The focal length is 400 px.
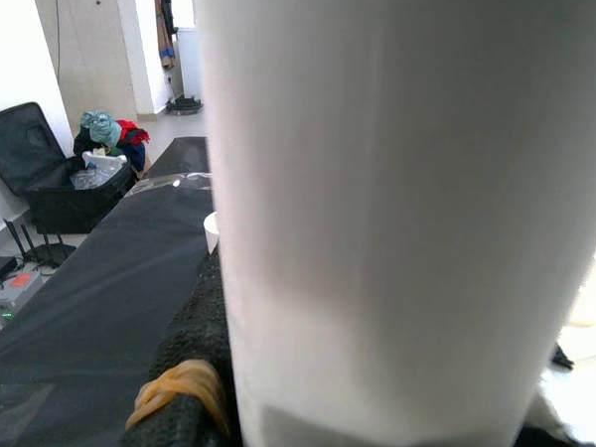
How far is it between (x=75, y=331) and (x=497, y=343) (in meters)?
0.35

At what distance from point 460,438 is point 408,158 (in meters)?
0.05

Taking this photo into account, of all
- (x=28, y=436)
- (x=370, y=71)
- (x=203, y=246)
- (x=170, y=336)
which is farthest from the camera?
(x=203, y=246)

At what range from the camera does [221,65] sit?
54 mm

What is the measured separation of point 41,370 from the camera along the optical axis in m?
0.29

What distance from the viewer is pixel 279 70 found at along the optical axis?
1.95 inches

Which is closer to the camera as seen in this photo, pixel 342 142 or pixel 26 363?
pixel 342 142

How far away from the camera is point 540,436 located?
0.237ft

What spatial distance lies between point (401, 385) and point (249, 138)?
0.04m

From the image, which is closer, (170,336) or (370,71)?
(370,71)

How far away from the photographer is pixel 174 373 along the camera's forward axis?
0.07 m

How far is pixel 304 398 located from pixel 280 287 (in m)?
0.02

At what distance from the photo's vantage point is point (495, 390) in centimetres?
6.5

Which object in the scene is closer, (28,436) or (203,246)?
(28,436)

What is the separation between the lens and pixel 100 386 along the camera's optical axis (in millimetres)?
282

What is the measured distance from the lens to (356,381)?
0.06 meters

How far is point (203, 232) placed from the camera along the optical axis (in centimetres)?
45.7

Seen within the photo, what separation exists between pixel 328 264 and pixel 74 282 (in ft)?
1.30

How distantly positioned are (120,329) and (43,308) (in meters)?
0.08

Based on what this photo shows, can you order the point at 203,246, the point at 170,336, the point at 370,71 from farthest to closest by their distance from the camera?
the point at 203,246, the point at 170,336, the point at 370,71

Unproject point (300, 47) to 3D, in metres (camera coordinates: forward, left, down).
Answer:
(0.048, 0.000, -0.021)

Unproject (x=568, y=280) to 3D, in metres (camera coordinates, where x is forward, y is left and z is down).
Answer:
(0.061, -0.042, 0.009)

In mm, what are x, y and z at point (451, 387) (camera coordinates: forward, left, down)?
(62, -24, 25)
